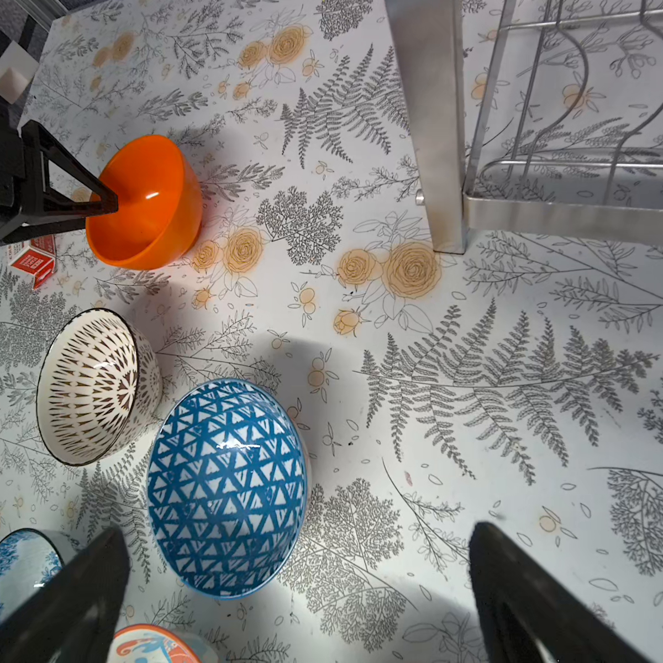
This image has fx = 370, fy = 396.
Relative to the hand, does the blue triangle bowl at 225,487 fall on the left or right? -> Left.
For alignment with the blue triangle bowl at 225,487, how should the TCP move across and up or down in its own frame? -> Left by 52 millimetres, down by 124 millimetres.
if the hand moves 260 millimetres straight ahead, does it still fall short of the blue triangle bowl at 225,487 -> No.
